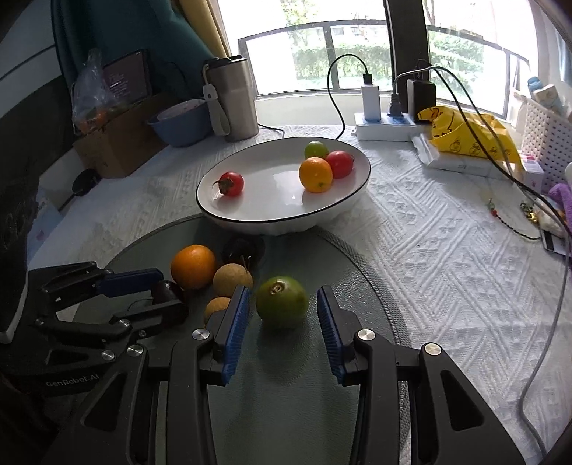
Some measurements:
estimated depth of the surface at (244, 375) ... 4.6 inches
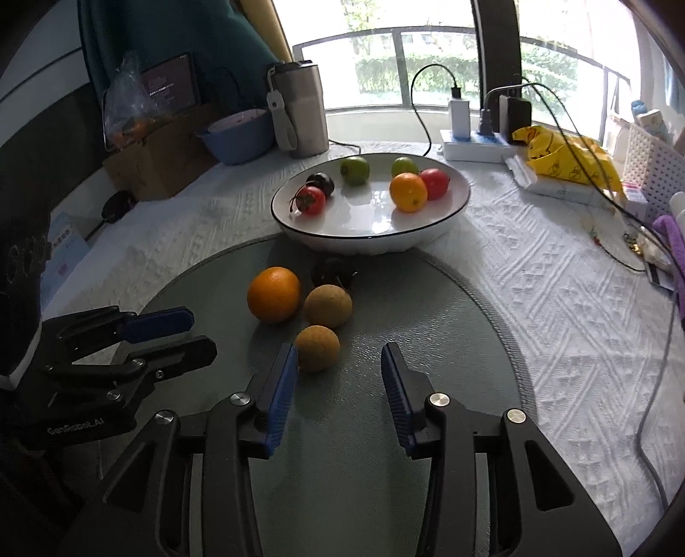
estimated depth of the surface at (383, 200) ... 9.6 inches
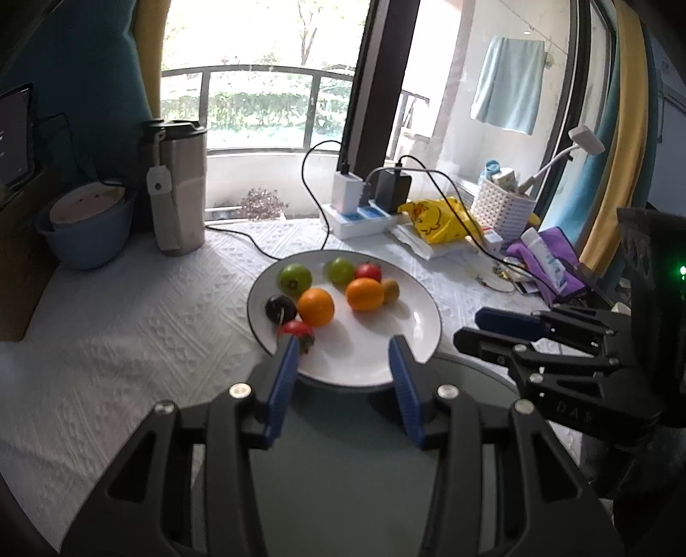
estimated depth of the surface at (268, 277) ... 9.8 inches
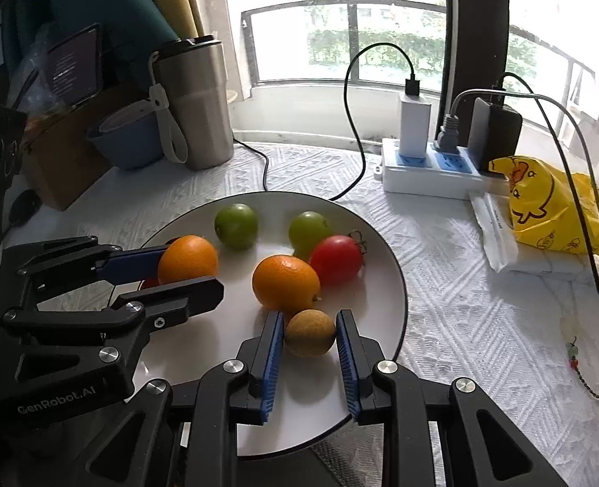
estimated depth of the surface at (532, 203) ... 5.2 inches
